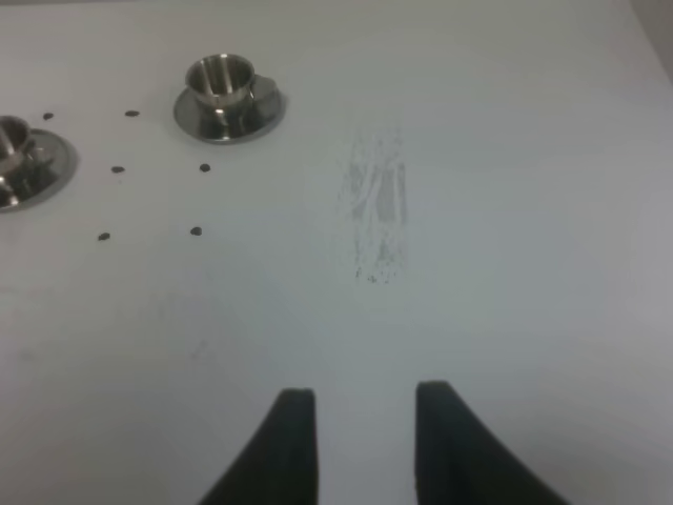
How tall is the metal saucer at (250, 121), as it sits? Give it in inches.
0.8

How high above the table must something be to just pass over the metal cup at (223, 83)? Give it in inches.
1.5

